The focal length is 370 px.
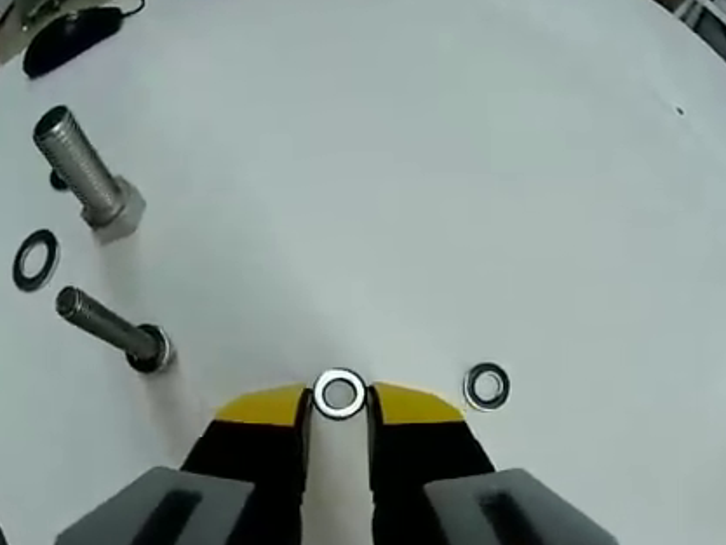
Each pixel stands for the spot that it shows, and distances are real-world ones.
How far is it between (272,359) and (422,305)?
0.204 ft

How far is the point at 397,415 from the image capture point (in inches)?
3.65

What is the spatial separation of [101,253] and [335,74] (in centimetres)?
17.1

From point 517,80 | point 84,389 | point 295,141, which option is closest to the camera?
point 84,389

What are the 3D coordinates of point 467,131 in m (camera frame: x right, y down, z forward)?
(0.061, -0.077, 0.191)

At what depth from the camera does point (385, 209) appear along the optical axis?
16.4 centimetres

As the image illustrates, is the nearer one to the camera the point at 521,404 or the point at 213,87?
the point at 521,404

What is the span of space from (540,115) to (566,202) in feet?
0.229

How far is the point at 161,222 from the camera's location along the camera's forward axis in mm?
152

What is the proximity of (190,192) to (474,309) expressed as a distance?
0.460ft

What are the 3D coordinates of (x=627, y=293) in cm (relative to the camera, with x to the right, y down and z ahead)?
(14.0, 1.6, 15.7)

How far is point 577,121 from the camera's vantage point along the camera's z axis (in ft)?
0.684

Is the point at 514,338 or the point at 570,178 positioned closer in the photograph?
the point at 514,338

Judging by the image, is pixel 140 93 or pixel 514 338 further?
pixel 140 93

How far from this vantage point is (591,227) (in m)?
0.171

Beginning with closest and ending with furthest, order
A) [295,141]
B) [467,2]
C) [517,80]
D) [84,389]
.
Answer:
[84,389]
[295,141]
[517,80]
[467,2]

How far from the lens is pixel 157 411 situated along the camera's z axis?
0.119 m

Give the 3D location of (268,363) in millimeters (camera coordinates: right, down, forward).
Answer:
(-34, 35, 132)

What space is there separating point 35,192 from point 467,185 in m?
0.250

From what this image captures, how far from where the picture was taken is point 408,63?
21.5 centimetres

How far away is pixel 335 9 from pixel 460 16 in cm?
11.1

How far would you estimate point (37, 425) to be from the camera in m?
0.105

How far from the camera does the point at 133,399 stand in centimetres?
11.9
